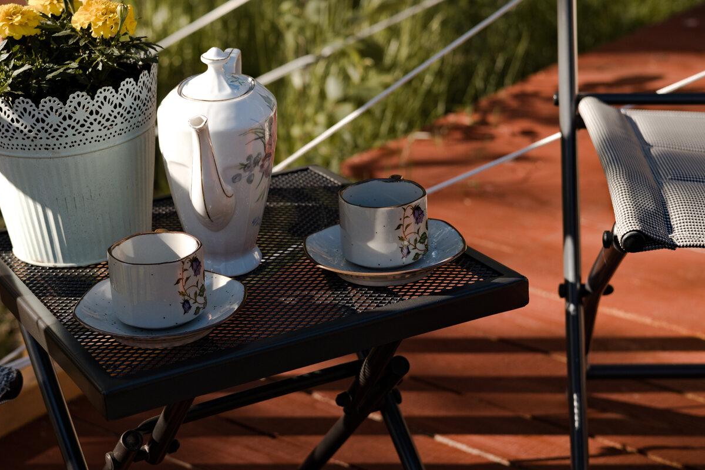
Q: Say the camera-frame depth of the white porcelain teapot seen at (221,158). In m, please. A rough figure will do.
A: 1.4 meters
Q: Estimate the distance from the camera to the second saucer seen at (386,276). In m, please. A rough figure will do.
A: 1.4 meters
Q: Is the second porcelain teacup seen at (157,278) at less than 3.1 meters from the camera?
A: yep
